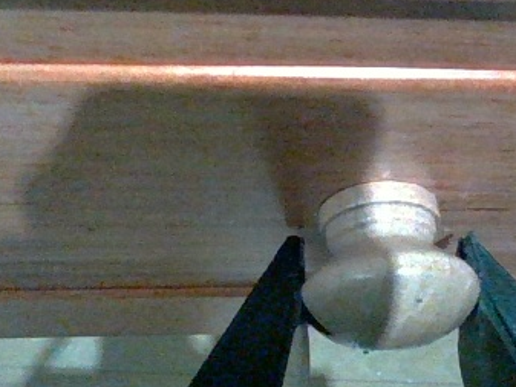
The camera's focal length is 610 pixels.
How far off are the gripper fingertips from the round knob? Measure in centimetres. Round it. Leave out the unit.
3
